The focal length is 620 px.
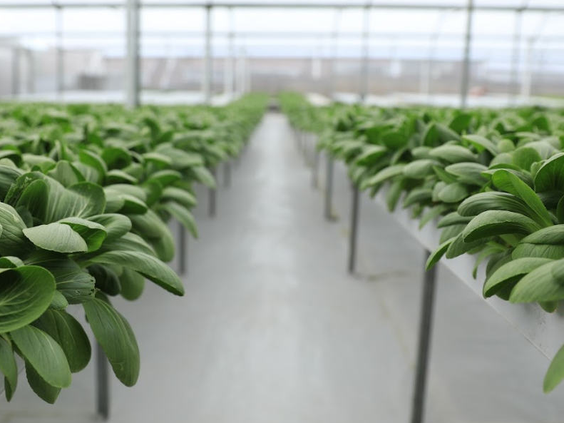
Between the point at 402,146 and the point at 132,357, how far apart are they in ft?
5.00

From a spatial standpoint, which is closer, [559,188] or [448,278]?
[559,188]

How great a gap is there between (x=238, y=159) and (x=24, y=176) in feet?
21.4

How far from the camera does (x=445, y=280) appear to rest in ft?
12.4

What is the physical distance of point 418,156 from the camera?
6.66 ft

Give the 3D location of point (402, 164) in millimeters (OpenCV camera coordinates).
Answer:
(411, -161, 2133)

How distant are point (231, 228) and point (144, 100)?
10386 millimetres

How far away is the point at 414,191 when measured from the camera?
1.88m

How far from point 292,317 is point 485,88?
23860mm

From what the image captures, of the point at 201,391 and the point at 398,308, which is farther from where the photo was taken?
the point at 398,308

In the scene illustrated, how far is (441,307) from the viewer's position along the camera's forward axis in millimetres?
3349

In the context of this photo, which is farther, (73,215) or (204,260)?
(204,260)

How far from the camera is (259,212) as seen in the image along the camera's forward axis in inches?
221

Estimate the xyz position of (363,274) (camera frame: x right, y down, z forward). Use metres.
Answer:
(0.50, 0.39, 3.84)

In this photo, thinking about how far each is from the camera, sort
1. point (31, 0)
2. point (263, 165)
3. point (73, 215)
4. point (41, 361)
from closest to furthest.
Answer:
point (41, 361), point (73, 215), point (263, 165), point (31, 0)

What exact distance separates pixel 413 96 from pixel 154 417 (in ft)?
72.5

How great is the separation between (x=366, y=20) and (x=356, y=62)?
14.0 m

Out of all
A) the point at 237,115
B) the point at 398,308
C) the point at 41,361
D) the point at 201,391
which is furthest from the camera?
the point at 237,115

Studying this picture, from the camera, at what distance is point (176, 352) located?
2.68m

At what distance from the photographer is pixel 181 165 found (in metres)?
2.34

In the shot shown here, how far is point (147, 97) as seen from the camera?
17045 mm

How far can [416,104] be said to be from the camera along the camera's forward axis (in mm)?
11325

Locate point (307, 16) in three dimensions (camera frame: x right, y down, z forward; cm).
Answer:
(76, -578, 1844)
